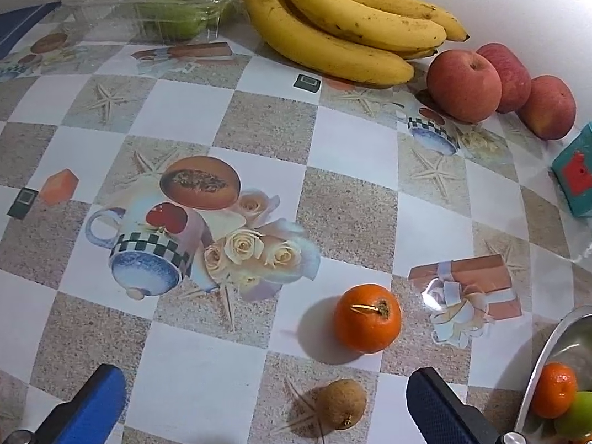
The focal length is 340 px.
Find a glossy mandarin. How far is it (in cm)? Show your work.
Position in the image: (367, 318)
Endpoints: (367, 284), (367, 353)
Span in pixels = 353 − 284 = 69 px
Physical span ≈ 3.5 cm
Distance = focal length × physical span ÷ span in pixels = 340 × 3.5 ÷ 69 = 17.2 cm
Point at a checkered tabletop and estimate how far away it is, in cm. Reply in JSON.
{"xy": [181, 110], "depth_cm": 22.8}
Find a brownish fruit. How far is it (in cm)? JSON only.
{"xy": [341, 404], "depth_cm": 15.0}
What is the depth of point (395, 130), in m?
0.238
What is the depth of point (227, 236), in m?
0.198
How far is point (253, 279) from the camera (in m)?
0.191
